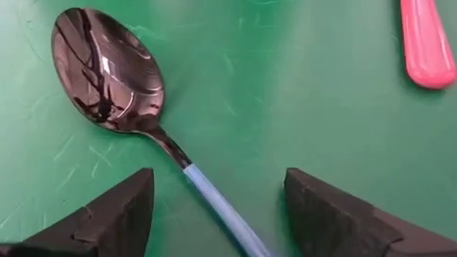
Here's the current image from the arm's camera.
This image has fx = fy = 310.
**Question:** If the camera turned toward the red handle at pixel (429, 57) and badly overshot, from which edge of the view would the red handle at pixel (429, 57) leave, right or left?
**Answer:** Left.

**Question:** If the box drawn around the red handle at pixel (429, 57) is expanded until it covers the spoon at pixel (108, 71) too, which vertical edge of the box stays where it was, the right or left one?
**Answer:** Right.

